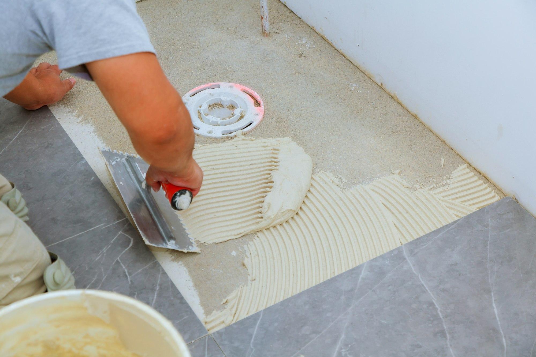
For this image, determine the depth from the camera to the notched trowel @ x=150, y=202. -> 1.34 metres, roughly.
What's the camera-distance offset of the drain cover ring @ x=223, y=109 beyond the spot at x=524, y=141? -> By about 0.31 metres.
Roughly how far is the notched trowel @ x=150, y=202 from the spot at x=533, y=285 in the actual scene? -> Just about 0.71 metres.
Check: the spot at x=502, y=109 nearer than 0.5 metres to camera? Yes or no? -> no
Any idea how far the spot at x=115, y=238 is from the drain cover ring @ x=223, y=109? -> That's roughly 0.46 metres.
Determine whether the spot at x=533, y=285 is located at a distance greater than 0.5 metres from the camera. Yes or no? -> yes
